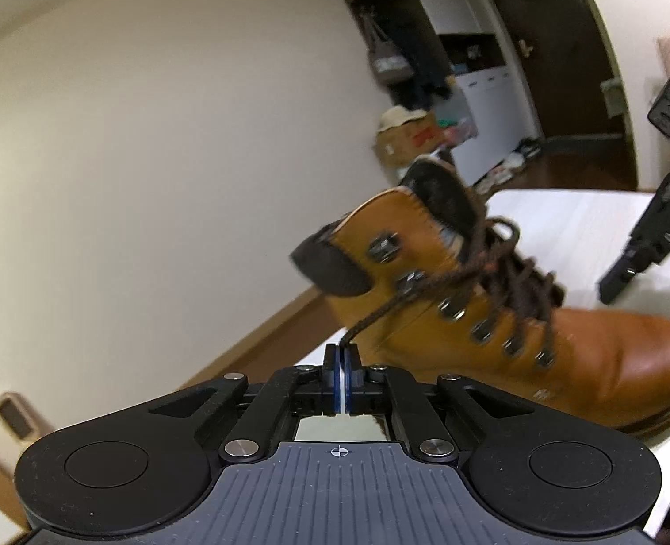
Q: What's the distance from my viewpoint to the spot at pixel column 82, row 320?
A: 4.3 ft.
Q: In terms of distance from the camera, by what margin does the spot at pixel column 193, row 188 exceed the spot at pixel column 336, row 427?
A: 4.3 ft.
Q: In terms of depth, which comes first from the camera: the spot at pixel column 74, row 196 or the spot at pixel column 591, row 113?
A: The spot at pixel column 74, row 196.
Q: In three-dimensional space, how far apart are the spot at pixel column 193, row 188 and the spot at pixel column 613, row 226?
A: 5.7 ft.
